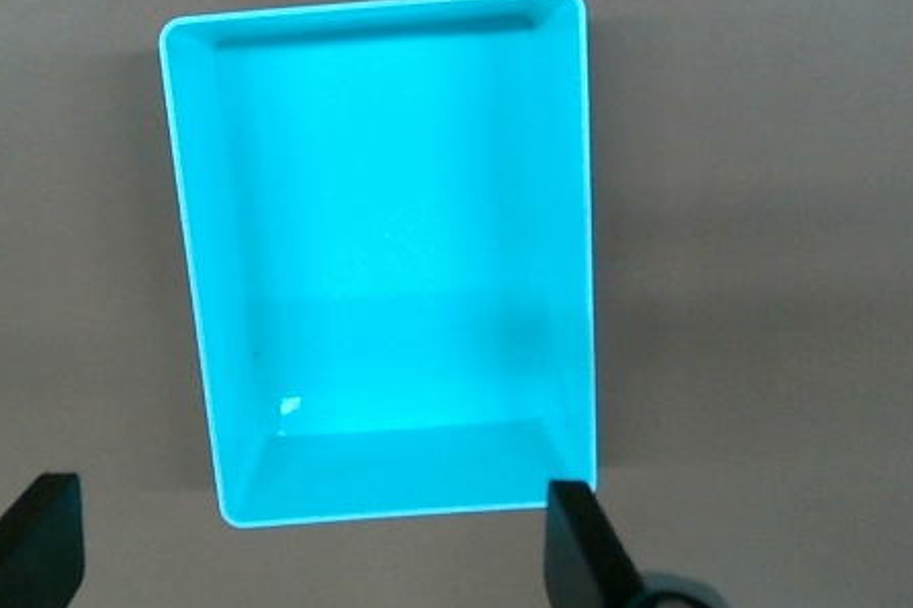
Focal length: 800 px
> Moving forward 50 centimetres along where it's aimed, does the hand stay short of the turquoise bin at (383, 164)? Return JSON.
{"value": false}
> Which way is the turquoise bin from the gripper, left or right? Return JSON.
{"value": "right"}
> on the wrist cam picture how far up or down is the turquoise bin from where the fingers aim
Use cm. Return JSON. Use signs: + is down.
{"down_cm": -4.4}
